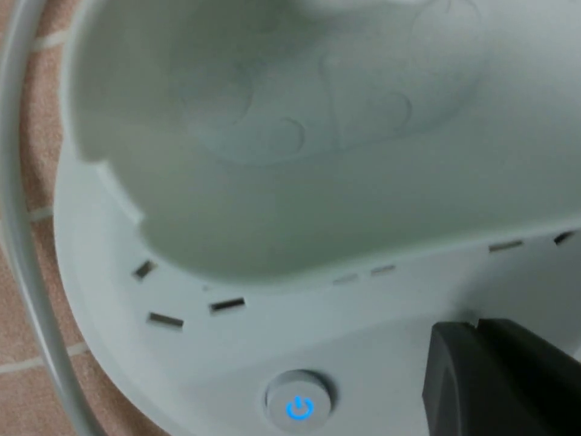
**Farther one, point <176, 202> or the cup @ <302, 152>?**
The cup @ <302, 152>.

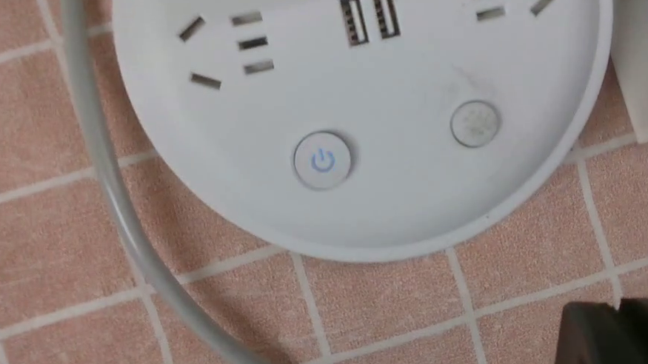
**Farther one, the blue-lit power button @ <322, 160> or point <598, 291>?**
Point <598, 291>.

